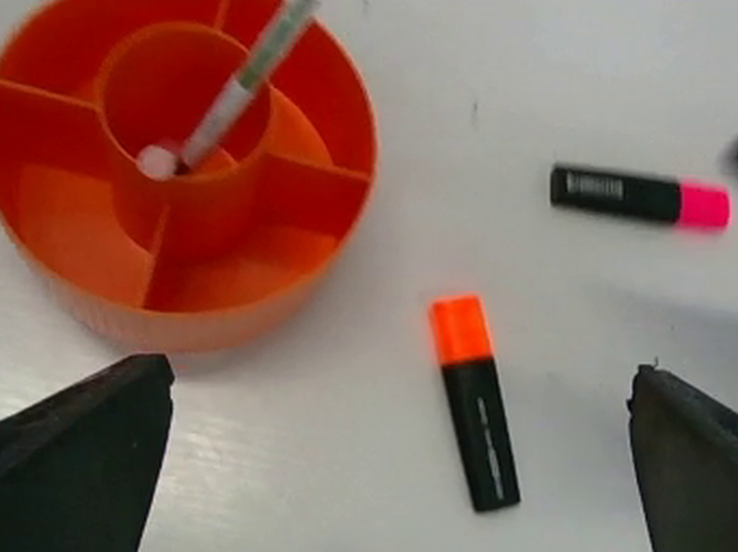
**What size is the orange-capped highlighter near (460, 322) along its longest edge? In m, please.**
I'd guess 0.102 metres.

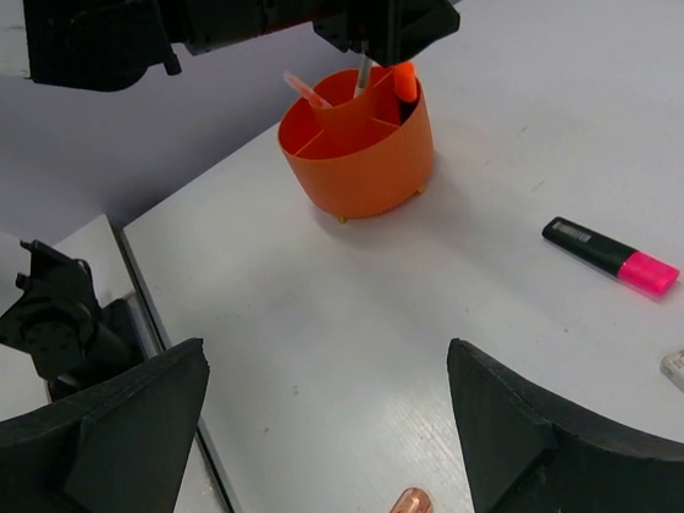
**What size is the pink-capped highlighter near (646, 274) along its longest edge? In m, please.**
I'd guess 0.103 metres.

